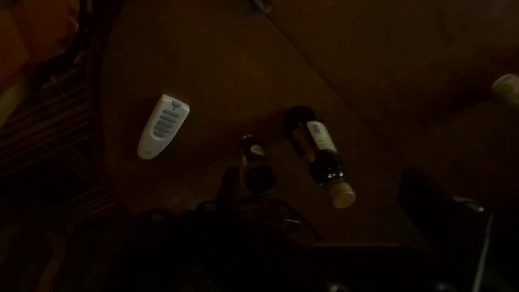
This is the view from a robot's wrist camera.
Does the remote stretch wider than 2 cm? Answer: yes
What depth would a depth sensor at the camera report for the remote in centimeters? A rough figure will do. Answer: 49
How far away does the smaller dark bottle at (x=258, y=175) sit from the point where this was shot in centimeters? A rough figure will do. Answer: 49
